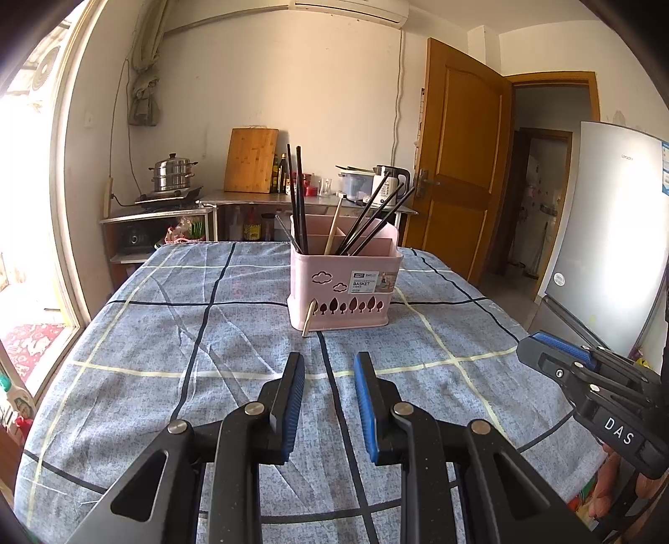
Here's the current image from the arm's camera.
The surface at (541, 293) is how far from the surface at (296, 400)? Roughly is fine. Answer in a sentence.
=> The estimated distance from the surface at (541, 293) to the surface at (296, 400) is 3.18 meters.
Can you tell if the surface at (242, 187) is closer to the camera than the surface at (167, 393)?
=> no
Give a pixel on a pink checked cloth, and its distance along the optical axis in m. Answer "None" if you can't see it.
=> None
What's the distance from my viewpoint to the wooden chopstick near (309, 318)? Roughly is fine. Answer in a sentence. Answer "None" if you can't see it.
=> Measured from the camera, the wooden chopstick near (309, 318) is 0.35 meters away.
Which has the lower depth value, the checked cloth near (176, 334) or the surface at (395, 504)? Answer in a sentence. Answer "None" if you can't see it.
=> Between the checked cloth near (176, 334) and the surface at (395, 504), the one more in the foreground is the surface at (395, 504).
